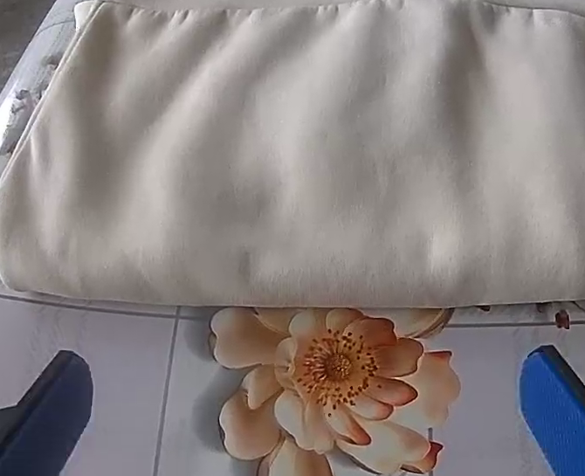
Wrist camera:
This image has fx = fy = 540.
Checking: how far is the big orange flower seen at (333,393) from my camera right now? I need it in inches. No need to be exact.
It's roughly 8 inches from the lens.
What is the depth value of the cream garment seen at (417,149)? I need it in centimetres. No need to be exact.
Looks like 21 centimetres.
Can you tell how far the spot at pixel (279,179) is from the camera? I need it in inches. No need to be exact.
I'd estimate 8 inches.
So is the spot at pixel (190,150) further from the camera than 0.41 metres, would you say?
No.
